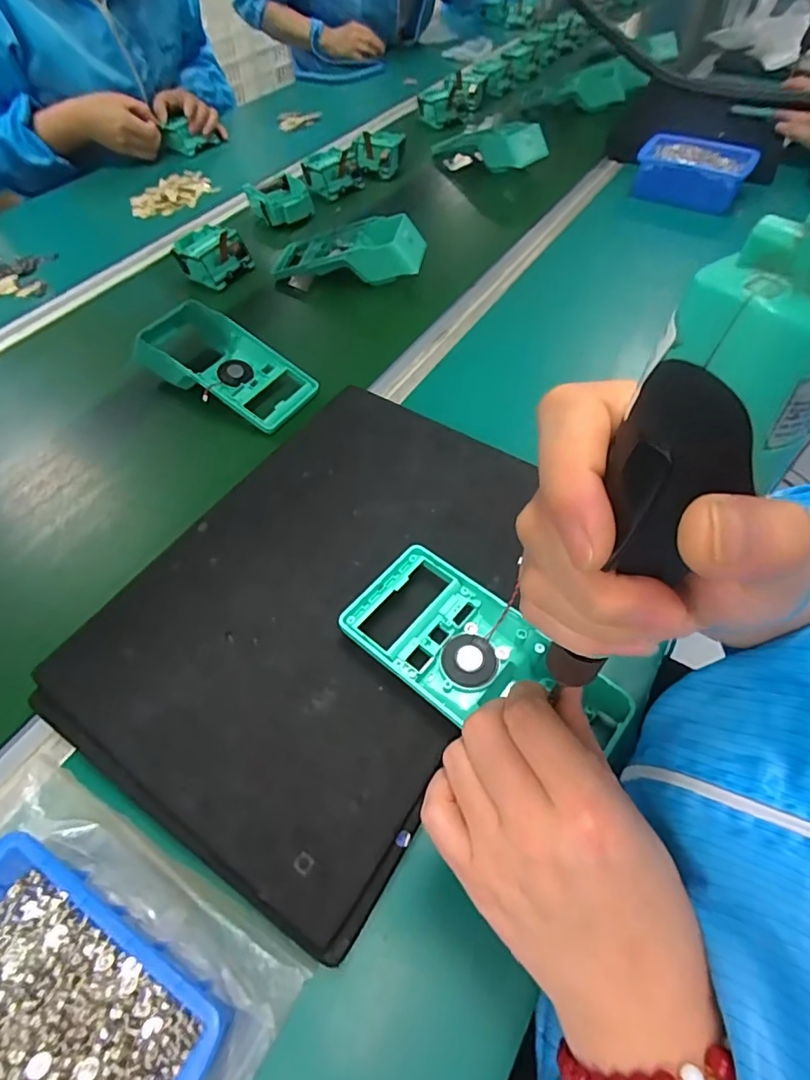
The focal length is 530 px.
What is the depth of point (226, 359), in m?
0.520
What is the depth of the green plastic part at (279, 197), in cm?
77.1
